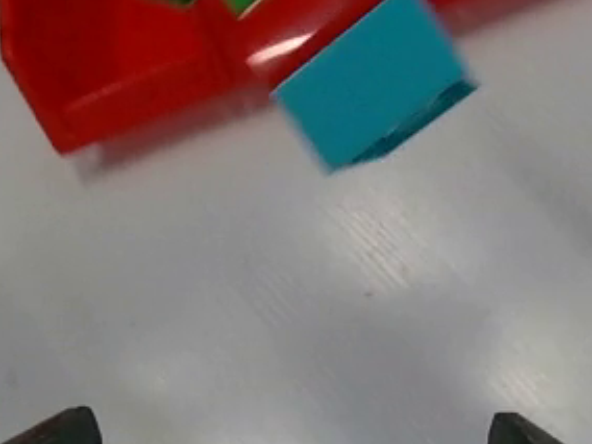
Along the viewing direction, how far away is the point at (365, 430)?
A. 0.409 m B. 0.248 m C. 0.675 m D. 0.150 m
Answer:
A.
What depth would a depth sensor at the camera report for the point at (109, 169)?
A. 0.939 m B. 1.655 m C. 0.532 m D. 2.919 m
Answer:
C.
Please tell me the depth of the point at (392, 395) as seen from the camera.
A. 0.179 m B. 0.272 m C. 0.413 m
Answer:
C.
